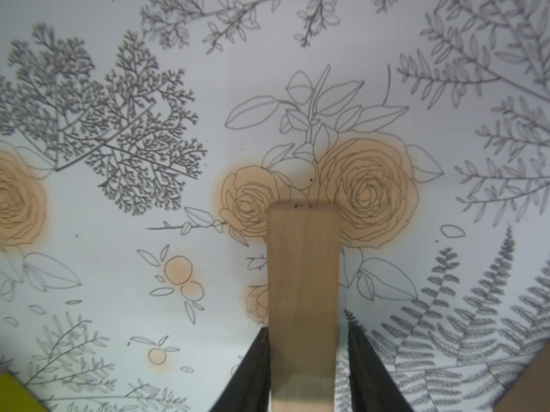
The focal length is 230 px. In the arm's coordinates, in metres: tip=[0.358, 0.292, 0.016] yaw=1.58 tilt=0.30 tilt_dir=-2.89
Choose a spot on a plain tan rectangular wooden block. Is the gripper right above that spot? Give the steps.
Plain tan rectangular wooden block: pixel (302, 226)
Going straight down, the gripper lands at: (308, 339)
Offset right in the picture ≈ -0.002 m
Offset up in the picture ≈ 0.047 m
Picture right, in the arm's axes = (cos(yaw), sin(yaw)) = (cos(1.58), sin(1.58)) = (-0.009, 1.000)
Picture up, in the arm's axes = (-sin(yaw), cos(yaw)) = (-1.000, -0.009)
Move = offset right * picture right + offset up * picture up = -0.002 * (-0.009, 1.000) + 0.047 * (-1.000, -0.009) = (-0.047, -0.002) m
New position = tip + move = (0.358, 0.292) + (-0.047, -0.002) = (0.311, 0.290) m
Distance to move = sqrt((-0.047)^2 + (-0.002)^2) = 0.047 m
Lined up (within 0.02 m)? 0.047 >= 0.02, so no
